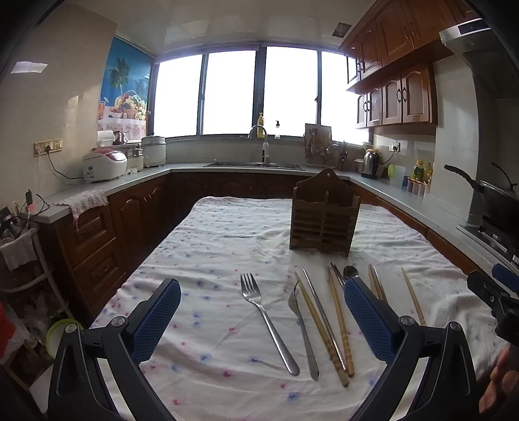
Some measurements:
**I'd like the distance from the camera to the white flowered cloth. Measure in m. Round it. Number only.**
0.44

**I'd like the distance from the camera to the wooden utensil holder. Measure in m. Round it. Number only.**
0.41

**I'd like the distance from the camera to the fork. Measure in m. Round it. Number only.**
0.25

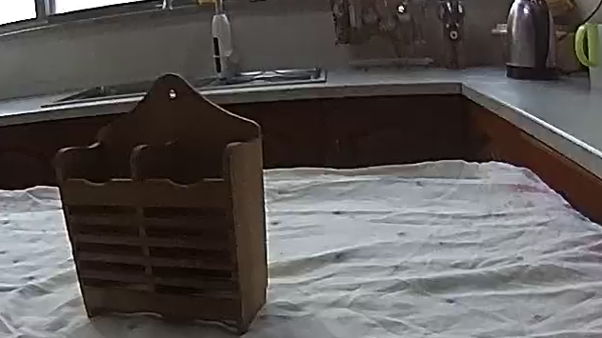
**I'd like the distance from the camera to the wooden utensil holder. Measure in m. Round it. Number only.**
0.42

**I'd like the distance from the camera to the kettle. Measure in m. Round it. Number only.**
1.34

